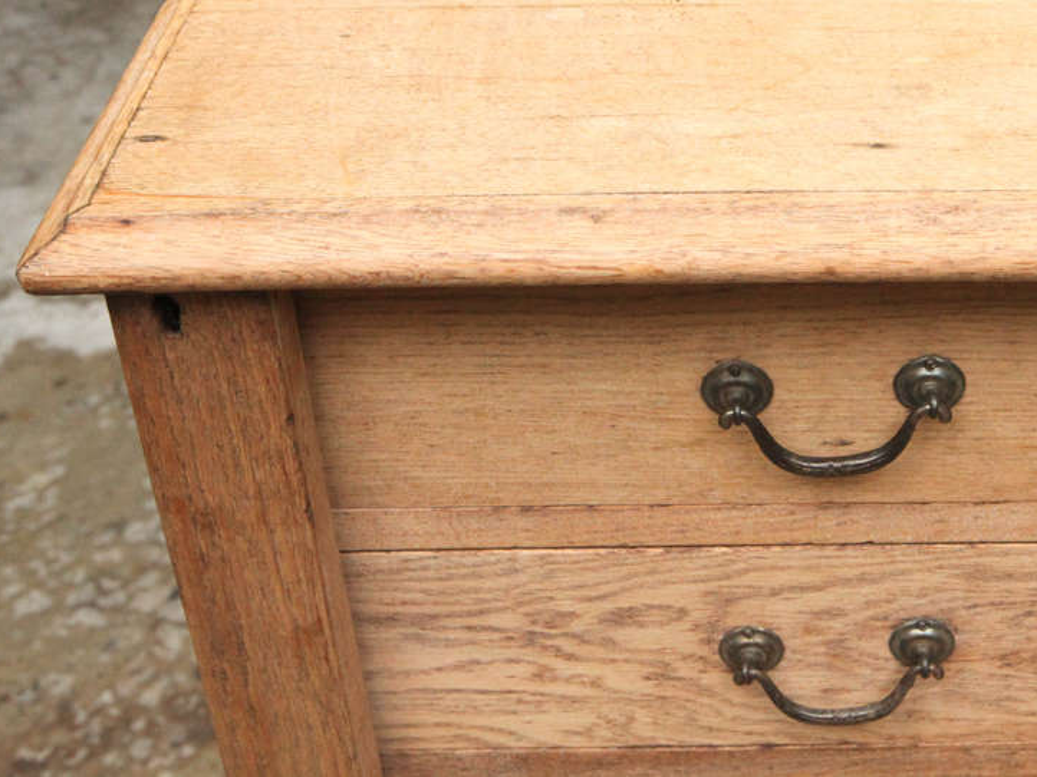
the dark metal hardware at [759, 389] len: 10.0 cm
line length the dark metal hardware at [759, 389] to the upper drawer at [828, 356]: 3.3 cm
